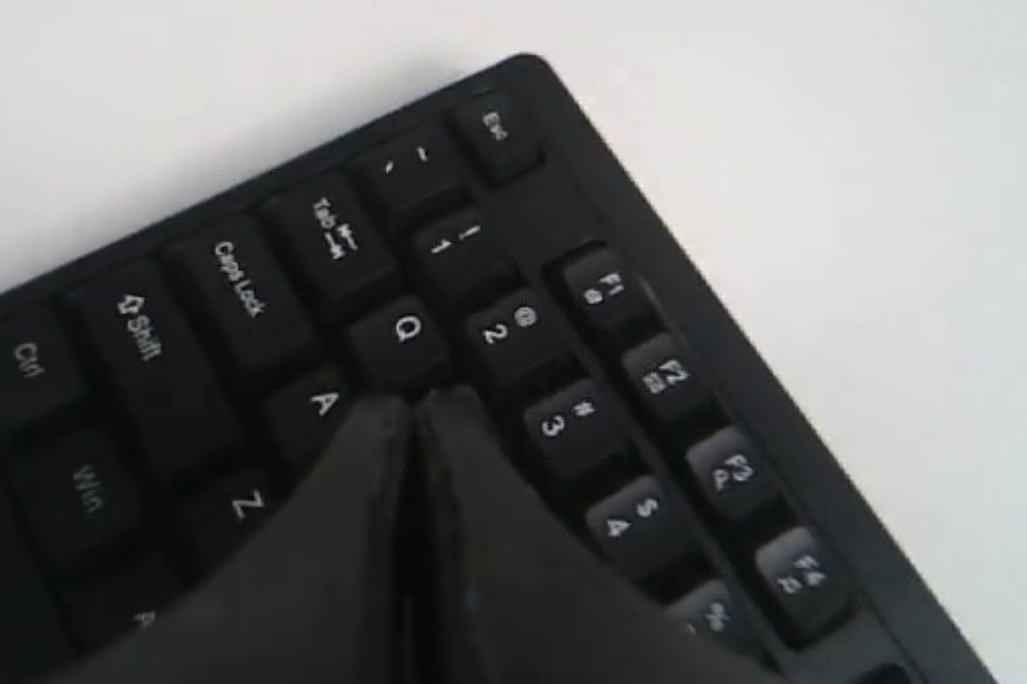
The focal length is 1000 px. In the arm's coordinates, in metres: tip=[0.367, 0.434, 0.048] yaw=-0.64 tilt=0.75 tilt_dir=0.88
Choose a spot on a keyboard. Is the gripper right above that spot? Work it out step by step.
Keyboard: at (98, 430)
Where the gripper would land: (376, 565)
Gap right in the picture ~ -0.048 m
Gap up in the picture ~ 0.019 m
Picture right, in the arm's axes = (cos(yaw), sin(yaw)) = (cos(-0.64), sin(-0.64)) = (0.802, -0.597)
Picture up, in the arm's axes = (-sin(yaw), cos(yaw)) = (0.597, 0.802)
Move = gap right * picture right + gap up * picture up = -0.048 * (0.802, -0.597) + 0.019 * (0.597, 0.802) = (-0.027, 0.044) m
Target = tip + move = (0.367, 0.434) + (-0.027, 0.044) = (0.340, 0.478) m
Distance to move = sqrt((-0.027)**2 + 0.044**2) = 0.052 m
Lined up (within 0.02 m)? 0.052 >= 0.02, so no
